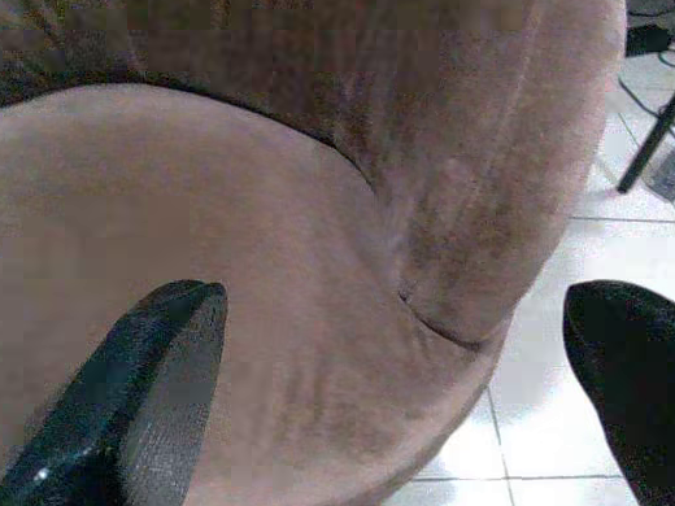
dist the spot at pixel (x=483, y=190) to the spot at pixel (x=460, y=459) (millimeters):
547
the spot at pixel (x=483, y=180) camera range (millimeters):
393
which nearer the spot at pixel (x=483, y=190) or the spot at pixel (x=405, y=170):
spot at pixel (x=483, y=190)
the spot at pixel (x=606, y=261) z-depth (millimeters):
1045
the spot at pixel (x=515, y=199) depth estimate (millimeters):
384
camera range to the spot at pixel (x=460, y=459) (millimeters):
795
